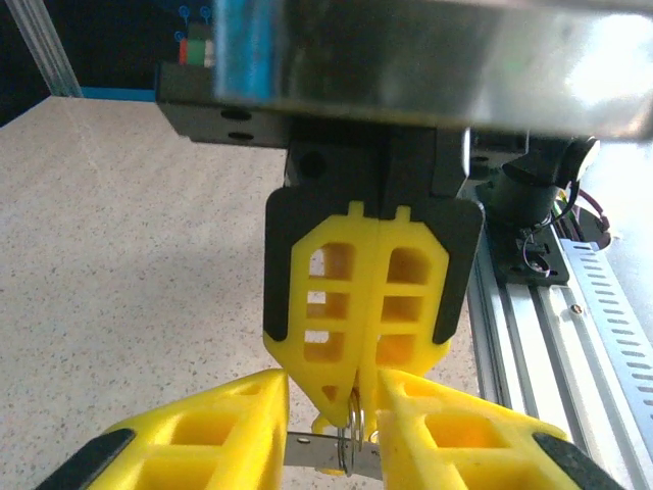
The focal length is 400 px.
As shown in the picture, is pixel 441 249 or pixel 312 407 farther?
pixel 312 407

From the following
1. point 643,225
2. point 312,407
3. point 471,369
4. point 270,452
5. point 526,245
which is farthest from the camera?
point 643,225

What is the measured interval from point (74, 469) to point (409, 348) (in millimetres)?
77

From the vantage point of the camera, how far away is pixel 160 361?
1.085ft

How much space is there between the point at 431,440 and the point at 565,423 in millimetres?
299

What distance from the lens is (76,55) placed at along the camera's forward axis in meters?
0.73

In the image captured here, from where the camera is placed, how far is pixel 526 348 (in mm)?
337

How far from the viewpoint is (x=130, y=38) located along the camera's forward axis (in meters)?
0.69

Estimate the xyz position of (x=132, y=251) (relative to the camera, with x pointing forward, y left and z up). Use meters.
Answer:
(0.426, 0.209, -0.008)

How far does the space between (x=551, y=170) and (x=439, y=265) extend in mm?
327

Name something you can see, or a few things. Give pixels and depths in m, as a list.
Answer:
- flat silver blade [306, 449]: 0.123 m
- aluminium rail [564, 359]: 0.330 m

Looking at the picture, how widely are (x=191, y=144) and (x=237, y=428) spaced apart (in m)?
0.58

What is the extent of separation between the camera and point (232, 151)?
57.3 centimetres

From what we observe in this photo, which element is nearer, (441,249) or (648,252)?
(441,249)

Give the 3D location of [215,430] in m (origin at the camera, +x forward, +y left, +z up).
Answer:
(0.073, 0.020, -0.034)

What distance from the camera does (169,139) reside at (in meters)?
0.60

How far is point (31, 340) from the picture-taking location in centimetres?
34.6

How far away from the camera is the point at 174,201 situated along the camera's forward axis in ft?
1.61
